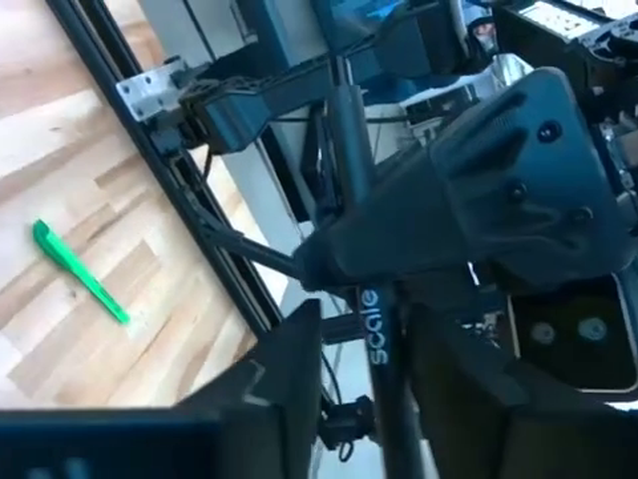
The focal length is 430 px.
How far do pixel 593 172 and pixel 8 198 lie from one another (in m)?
0.45

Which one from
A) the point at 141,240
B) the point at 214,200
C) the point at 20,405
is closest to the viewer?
the point at 20,405

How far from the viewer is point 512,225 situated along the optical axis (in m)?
0.11

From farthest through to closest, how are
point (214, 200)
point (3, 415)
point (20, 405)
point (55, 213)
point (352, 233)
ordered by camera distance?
point (214, 200)
point (55, 213)
point (20, 405)
point (352, 233)
point (3, 415)

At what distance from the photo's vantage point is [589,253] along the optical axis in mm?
116

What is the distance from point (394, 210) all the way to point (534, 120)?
1.85 inches

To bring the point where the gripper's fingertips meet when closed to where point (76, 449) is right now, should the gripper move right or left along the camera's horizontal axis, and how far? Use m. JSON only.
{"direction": "left", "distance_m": 0.032}

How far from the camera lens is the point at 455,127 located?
117 millimetres

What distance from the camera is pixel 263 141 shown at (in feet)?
2.82

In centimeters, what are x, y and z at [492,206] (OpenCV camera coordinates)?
(4.6, -0.9, 11.3)

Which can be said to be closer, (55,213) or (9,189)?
(9,189)

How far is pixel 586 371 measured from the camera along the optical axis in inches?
5.84

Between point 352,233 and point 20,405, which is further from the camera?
point 20,405

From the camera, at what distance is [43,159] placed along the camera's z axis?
0.43 m

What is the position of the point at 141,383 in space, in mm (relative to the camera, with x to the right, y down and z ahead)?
(-193, 157, 468)

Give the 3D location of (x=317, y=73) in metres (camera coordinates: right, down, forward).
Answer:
(-0.002, -0.186, 0.485)

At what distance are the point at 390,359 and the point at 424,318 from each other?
1.8 cm

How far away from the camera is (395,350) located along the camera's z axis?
105 millimetres

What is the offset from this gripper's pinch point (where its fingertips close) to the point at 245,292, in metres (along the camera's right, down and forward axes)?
(-0.127, 0.063, 0.571)

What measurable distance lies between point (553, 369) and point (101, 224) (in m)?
0.46

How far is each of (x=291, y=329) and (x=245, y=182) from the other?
735 mm

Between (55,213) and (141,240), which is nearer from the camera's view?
(55,213)

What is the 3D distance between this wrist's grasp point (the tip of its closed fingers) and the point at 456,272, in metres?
0.05

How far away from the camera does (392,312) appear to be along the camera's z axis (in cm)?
10.6

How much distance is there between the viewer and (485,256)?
0.370 ft

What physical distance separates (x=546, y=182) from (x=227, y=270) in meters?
0.58

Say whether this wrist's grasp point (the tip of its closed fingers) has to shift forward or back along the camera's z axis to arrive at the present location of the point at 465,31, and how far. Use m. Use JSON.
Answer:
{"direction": "forward", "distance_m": 0.309}
